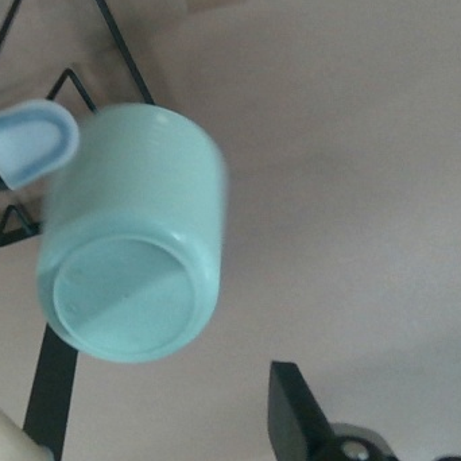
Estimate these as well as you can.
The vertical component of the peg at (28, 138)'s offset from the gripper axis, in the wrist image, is 7.4 cm up.
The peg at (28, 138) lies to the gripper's left.
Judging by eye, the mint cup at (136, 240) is 17.2 cm from the camera.
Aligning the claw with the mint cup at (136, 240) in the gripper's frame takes 0.5 cm right and 3.9 cm up.
